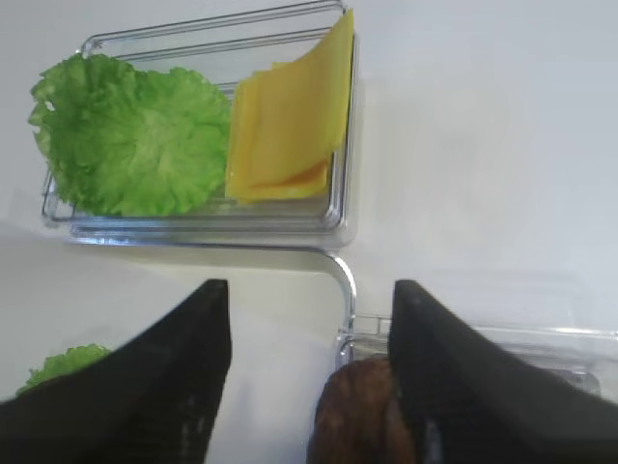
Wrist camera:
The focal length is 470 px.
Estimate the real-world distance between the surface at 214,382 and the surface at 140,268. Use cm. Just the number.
25.7
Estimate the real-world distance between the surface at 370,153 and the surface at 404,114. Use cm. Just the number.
3.4
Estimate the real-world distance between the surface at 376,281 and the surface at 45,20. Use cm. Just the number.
41.1
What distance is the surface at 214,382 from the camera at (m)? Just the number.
0.106
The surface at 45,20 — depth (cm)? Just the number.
45.9
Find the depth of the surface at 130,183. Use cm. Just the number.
32.2
